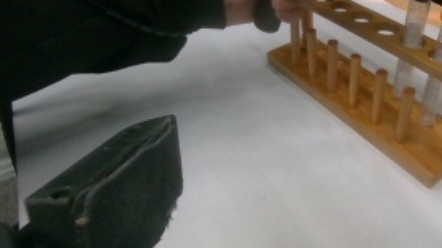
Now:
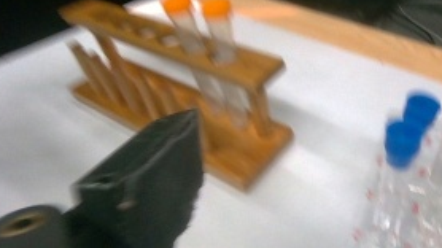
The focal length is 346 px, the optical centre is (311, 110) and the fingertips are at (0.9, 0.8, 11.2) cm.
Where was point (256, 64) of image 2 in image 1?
out of view
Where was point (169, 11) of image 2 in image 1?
[408, 7]
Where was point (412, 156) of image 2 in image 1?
out of view
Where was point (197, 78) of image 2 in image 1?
[399, 69]
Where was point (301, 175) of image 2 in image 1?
out of view
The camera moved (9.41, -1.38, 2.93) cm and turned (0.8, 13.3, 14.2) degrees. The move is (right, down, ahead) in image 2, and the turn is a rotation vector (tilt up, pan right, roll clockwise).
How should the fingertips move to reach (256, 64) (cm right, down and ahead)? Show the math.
Match in image 1: out of view, so can't triangulate
Depth ≈ 25.1 cm
Right of the camera = (x - centre x) * depth / focal length = (256 - 311) * 25.1 / 346 = -4.0 cm
Down from the camera = (y - centre y) * depth / focal length = (64 - 110) * 25.1 / 346 = -3.3 cm
Offset = (right, down, depth) - fingertips = (-4.0, -3.3, 25.1) - (0.9, 0.8, 11.2) = (-4.9, -4.1, 13.9) cm
Between the fingers? no
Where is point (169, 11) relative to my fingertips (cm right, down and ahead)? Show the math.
Match in image 1: (408, 7)
Lens distortion: small
Without the rotation = (408, 7) rotated by (-0.8, -13.3, -14.2) degrees = (299, 5)
Shift in x = 299 - 169 = 130 px
Pixels from centre = 299 - 311 = -12 px
Depth = (focal length * move right - pixels from centre * move ahead) / shift = (346 * 9.41 - (-12) * 2.93) / 130 = (3255.86 - (-35.16)) / 130 = 3291.02 / 130 = 25.3 cm
Right of the camera = (x - centre x) * depth / focal length = (169 - 311) * 25.3 / 346 = -10.4 cm
Down from the camera = (y - centre y) * depth / focal length = (11 - 110) * 25.3 / 346 = -7.2 cm
Offset = (right, down, depth) - fingertips = (-10.4, -7.2, 25.3) - (0.9, 0.8, 11.2) = (-11.3, -8.0, 14.1) cm
Between the fingers? no
